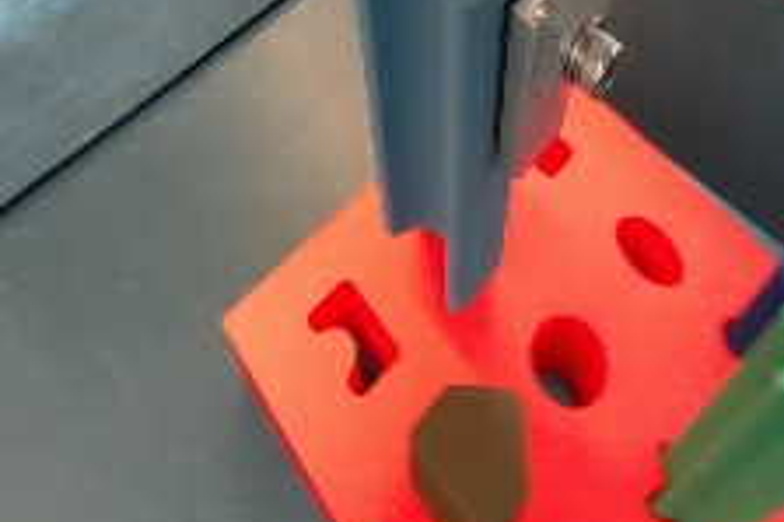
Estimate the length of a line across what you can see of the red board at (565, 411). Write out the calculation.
Real size ~ 19.2 cm
Edges: (331, 515), (722, 342)
Size in pixels = sqrt((722 - 331)**2 + (515 - 342)**2) = 428 px
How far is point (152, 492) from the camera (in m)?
0.27
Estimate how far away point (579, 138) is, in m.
0.32
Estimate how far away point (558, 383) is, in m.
0.29
